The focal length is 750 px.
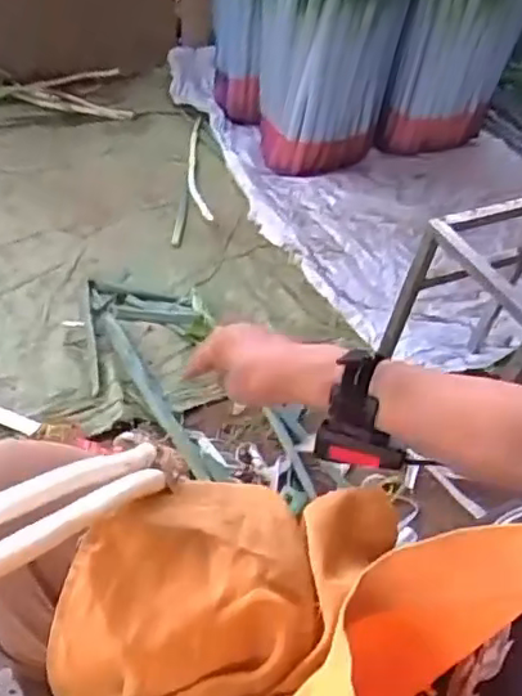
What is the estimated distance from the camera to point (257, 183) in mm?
1659

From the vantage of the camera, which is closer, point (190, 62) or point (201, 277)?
point (201, 277)

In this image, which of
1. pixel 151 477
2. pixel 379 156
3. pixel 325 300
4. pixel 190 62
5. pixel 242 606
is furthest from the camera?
pixel 190 62

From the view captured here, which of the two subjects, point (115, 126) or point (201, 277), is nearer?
point (201, 277)

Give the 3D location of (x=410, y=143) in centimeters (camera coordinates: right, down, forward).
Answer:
(35.7, -48.9, 185.4)

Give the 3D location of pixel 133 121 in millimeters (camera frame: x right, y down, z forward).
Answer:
(-325, -567, 1898)

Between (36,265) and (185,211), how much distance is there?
319 mm

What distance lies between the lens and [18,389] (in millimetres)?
1170

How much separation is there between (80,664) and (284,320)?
956 millimetres

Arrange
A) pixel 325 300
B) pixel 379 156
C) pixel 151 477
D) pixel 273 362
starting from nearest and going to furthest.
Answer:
pixel 151 477
pixel 273 362
pixel 325 300
pixel 379 156

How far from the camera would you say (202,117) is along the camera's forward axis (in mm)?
1932

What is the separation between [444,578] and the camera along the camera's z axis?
0.794 feet

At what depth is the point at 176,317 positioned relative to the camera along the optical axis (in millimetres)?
1306

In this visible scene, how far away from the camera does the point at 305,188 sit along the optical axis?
5.568 ft

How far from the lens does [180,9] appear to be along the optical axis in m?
2.234

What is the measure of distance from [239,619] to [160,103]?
1744mm

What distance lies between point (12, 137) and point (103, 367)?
0.887m

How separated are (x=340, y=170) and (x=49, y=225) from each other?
2.226 ft

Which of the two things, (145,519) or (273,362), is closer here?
(145,519)

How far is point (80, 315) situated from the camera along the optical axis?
1.320 metres

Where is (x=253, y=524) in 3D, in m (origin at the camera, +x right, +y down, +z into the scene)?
(-0.005, 0.116, 0.487)

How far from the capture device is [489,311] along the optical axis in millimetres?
1384

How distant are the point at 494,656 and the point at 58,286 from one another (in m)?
1.218
